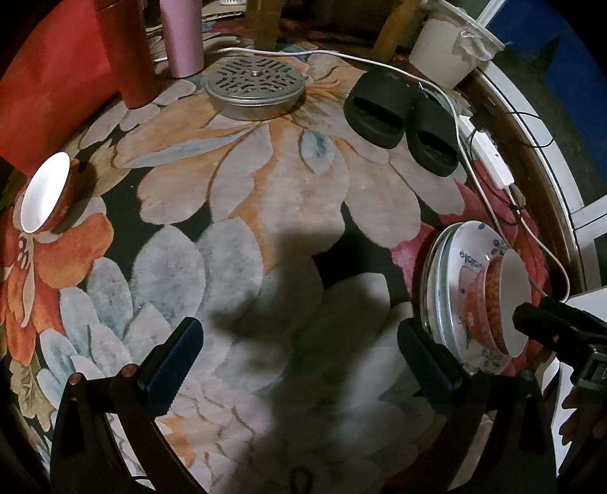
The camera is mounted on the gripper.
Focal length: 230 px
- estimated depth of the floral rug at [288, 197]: 243mm
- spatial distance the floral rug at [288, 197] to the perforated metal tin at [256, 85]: 163mm
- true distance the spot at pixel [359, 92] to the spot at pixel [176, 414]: 452mm
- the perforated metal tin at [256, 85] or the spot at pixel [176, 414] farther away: the perforated metal tin at [256, 85]
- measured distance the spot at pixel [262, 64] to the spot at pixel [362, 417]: 470mm
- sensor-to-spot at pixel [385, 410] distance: 198mm
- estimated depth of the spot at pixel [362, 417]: 192mm
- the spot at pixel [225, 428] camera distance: 167mm
